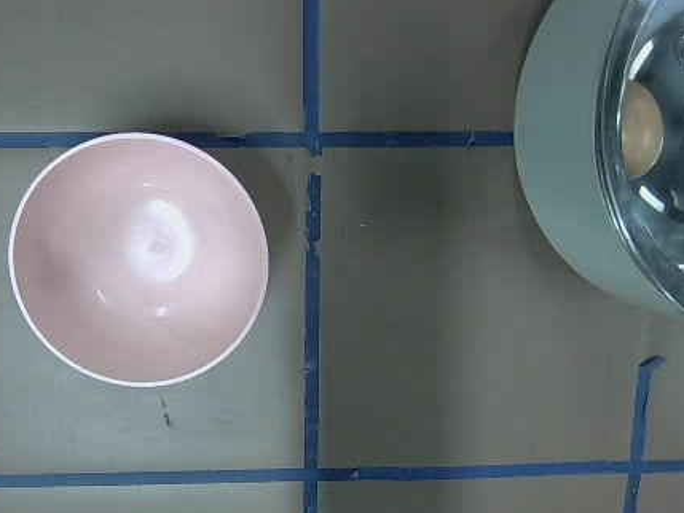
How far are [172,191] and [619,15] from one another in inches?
10.68

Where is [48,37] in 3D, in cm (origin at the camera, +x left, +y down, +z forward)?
(18.5, -13.9, 46.3)

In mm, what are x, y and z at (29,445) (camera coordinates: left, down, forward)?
(221, 134, 502)

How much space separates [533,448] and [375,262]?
0.601 feet

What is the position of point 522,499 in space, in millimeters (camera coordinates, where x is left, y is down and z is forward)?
(-134, 181, 549)

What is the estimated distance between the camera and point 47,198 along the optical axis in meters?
0.43

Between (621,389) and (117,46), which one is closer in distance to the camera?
(117,46)

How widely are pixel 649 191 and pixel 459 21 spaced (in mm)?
161

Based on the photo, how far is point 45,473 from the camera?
50.7cm

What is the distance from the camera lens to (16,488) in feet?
1.66

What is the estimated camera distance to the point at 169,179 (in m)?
0.47

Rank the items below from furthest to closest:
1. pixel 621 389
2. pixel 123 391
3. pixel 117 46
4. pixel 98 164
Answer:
pixel 621 389 → pixel 123 391 → pixel 117 46 → pixel 98 164

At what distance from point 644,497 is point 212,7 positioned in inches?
18.37

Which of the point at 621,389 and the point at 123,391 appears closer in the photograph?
the point at 123,391

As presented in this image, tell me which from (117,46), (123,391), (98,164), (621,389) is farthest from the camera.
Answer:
(621,389)

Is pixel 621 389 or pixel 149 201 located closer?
pixel 149 201

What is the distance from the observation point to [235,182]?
424 millimetres

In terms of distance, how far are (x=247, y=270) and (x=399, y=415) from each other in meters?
0.16

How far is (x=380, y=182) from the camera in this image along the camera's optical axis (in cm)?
50.0

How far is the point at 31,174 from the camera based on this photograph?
18.69 inches

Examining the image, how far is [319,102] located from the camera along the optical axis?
0.49 m

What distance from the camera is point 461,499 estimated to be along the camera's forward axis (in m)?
0.54

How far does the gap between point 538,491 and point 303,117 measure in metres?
0.32
